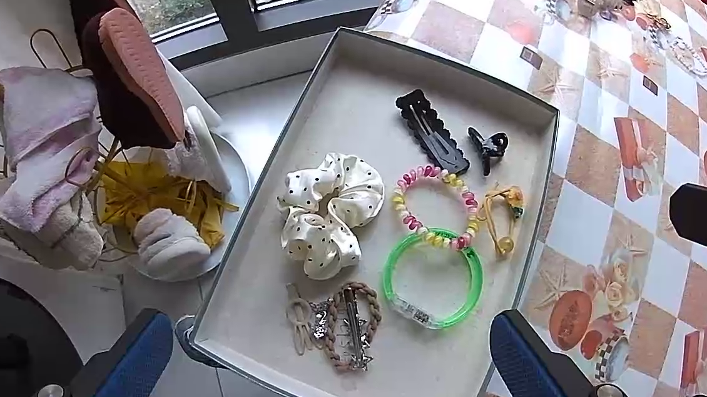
The white dotted scrunchie has a width of 2.4 inches.
The shallow tray at (425, 379) lies at roughly 10.6 inches from the camera.
